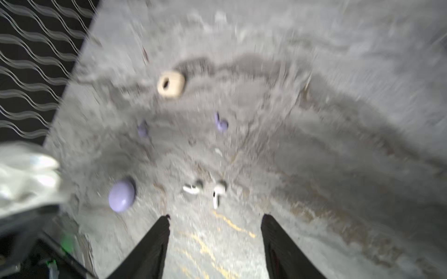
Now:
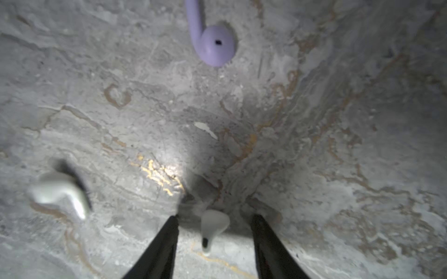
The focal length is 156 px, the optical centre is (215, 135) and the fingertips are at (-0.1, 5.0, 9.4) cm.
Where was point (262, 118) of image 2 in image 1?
[237, 147]
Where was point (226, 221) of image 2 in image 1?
[225, 192]
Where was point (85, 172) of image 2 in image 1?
[176, 169]
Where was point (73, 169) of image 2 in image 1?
[172, 168]
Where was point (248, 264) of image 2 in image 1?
[235, 219]
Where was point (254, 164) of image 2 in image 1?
[236, 165]
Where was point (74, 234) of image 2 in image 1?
[164, 198]
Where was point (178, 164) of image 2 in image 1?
[208, 165]
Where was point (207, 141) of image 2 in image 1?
[219, 156]
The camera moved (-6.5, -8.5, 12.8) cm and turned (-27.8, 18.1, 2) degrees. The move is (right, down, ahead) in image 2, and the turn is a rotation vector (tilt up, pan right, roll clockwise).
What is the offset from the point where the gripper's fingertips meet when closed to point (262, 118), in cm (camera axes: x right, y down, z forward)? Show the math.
Same point in image 1: (237, 147)
Lens distortion: small
With the camera's turn undone = (237, 147) rotated by (27.8, -18.1, -2) degrees = (185, 67)
Shift in x = 185 - 262 = -77 px
Pixels from centre = 185 - 215 = -30 px
Depth = (focal length * move right - pixels from centre * move ahead) / shift = (156 * (-6.5) - (-30) * 12.8) / (-77) = (-1014 - (-384)) / (-77) = -630 / (-77) = 8.2 cm
Right of the camera = (x - centre x) * depth / focal length = (262 - 215) * 8.2 / 156 = 2.5 cm
Down from the camera = (y - centre y) * depth / focal length = (118 - 135) * 8.2 / 156 = -0.9 cm
From the fingertips = (right, down, depth) - fingertips = (2.5, -0.9, 8.2) - (-0.1, 5.0, 9.4) = (2.6, -5.9, -1.2) cm
Is that point where the fingertips would close? no
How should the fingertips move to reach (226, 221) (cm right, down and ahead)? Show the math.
Same point in image 1: (225, 192)
Lens distortion: small
With the camera's turn undone = (225, 192) rotated by (27.8, -18.1, -2) degrees = (175, 114)
Shift in y = 114 - 221 = -107 px
Pixels from centre = 114 - 135 = -21 px
Depth = (focal length * move down - pixels from centre * move ahead) / shift = (156 * (-8.5) - (-21) * 12.8) / (-107) = (-1326 - (-268.8)) / (-107) = -1057.2 / (-107) = 9.9 cm
Right of the camera ≈ 0.7 cm
Down from the camera ≈ 5.2 cm
From the fingertips = (right, down, depth) - fingertips = (0.7, 5.2, 9.9) - (-0.1, 5.0, 9.4) = (0.8, 0.2, 0.5) cm
Is that point where the fingertips would close? yes
